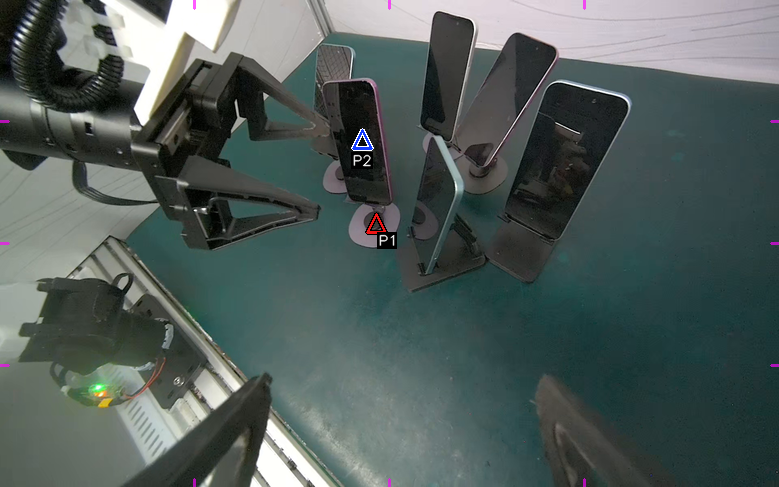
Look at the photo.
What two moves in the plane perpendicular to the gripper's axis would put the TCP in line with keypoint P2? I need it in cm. 4.5 cm left; 3.6 cm up
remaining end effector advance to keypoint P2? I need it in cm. 28.2 cm
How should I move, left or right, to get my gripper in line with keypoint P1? left
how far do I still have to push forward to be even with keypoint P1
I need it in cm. 33.3 cm
